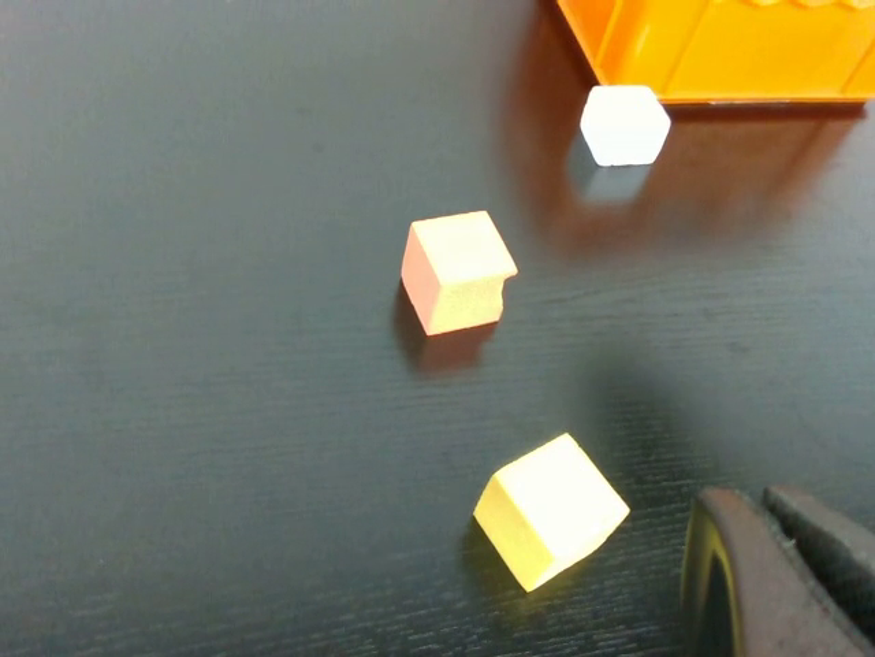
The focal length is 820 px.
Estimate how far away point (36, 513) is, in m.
0.300
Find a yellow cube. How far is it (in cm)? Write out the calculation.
Position in the image: (550, 511)
Edges: (494, 545), (602, 473)
Span in the image = √((602 - 494)² + (545 - 473)²) = 130 px
True span ≈ 5.0 cm
Distance = focal length · true span / span in the image = 820 · 5.0 / 130 = 31.5 cm
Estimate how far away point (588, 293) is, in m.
0.411
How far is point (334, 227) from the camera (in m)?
0.409
